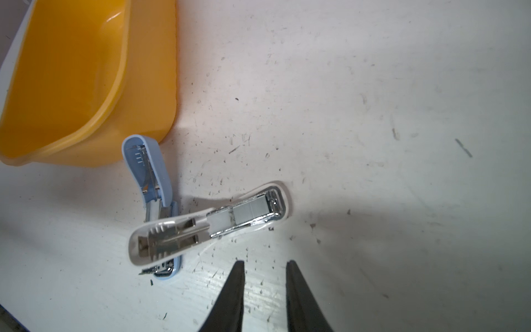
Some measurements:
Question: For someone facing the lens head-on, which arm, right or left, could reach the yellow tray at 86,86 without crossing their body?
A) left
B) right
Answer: B

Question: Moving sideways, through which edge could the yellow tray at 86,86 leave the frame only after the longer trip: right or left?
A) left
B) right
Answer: B

